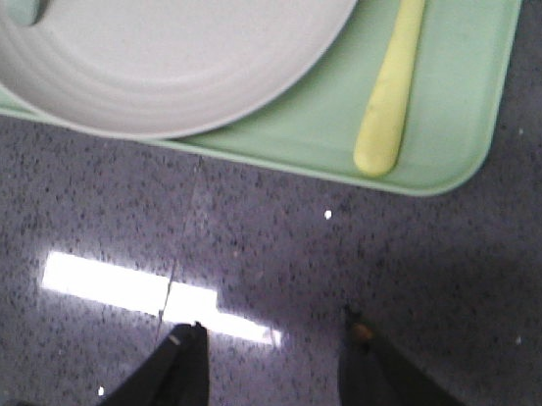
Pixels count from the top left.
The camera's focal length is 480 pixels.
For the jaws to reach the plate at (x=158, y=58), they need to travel 2.4 in left, 2.5 in up and 7.2 in forward.
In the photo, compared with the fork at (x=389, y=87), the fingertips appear lower.
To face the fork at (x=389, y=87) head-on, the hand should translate 2.4 in right and 1.9 in up.
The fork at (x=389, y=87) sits 9.9 in from the camera.
